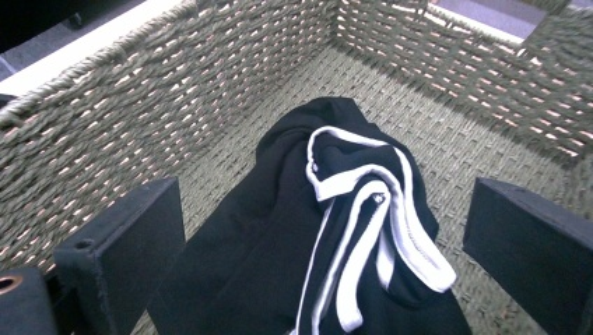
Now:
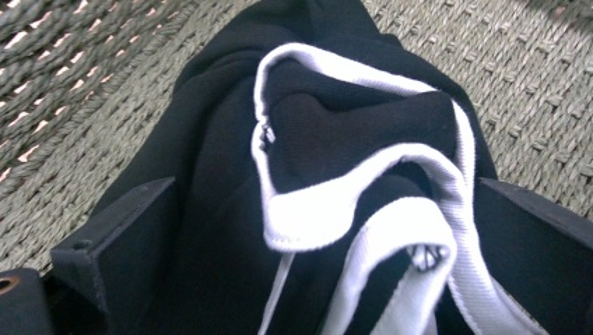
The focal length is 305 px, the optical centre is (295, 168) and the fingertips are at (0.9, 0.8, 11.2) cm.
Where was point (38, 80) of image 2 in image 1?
[187, 137]
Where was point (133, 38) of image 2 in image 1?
[229, 117]
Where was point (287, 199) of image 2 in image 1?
[325, 181]
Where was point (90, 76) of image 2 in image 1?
[206, 136]
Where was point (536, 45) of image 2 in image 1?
[458, 131]
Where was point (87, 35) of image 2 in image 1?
[213, 115]
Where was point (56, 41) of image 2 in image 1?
[200, 118]
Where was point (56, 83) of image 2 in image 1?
[192, 139]
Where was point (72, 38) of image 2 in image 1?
[206, 117]
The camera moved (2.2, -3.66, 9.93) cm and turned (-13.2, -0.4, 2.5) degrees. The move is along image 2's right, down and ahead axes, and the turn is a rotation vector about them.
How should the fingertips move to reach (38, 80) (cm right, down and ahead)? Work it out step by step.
In image 1: (187, 137)
Lens distortion: small
Corrected for the turn = (187, 137) rotated by (13.2, 0.4, -2.5) degrees = (181, 68)
Parallax in x = 181 - 38 = 143 px
Pixels from centre = 181 - 295 = -114 px
Depth = (focal length * move right - pixels from centre * move ahead) / parallax = (305 * 2.2 - (-114) * 9.93) / 143 = (671 - (-1132.02)) / 143 = 1803.02 / 143 = 12.6 cm
Right of the camera = (x - centre x) * depth / focal length = (38 - 295) * 12.6 / 305 = -10.6 cm
Down from the camera = (y - centre y) * depth / focal length = (80 - 168) * 12.6 / 305 = -3.6 cm
Offset = (right, down, depth) - fingertips = (-10.6, -3.6, 12.6) - (0.9, 0.8, 11.2) = (-11.5, -4.4, 1.4) cm
Is that point where the fingertips would close? no
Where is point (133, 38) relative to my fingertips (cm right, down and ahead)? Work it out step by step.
In image 1: (229, 117)
Lens distortion: small
Corrected for the turn = (229, 117) rotated by (13.2, 0.4, -2.5) degrees = (223, 44)
Parallax in x = 223 - 133 = 90 px
Pixels from centre = 223 - 295 = -72 px
Depth = (focal length * move right - pixels from centre * move ahead) / parallax = (305 * 2.2 - (-72) * 9.93) / 90 = (671 - (-714.96)) / 90 = 1385.96 / 90 = 15.4 cm
Right of the camera ~ -8.3 cm
Down from the camera ~ -6.7 cm
Offset = (right, down, depth) - fingertips = (-8.3, -6.7, 15.4) - (0.9, 0.8, 11.2) = (-9.2, -7.5, 4.2) cm
Is that point where the fingertips would close? no
